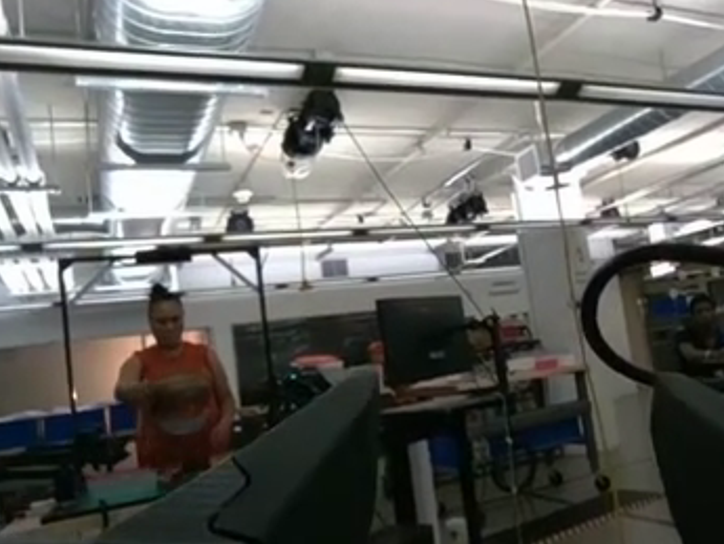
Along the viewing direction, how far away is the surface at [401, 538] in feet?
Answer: I'd estimate 8.3 feet.
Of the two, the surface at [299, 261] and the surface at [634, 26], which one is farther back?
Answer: The surface at [299, 261] is the farther one.
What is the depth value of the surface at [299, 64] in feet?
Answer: Maybe 10.1 feet.
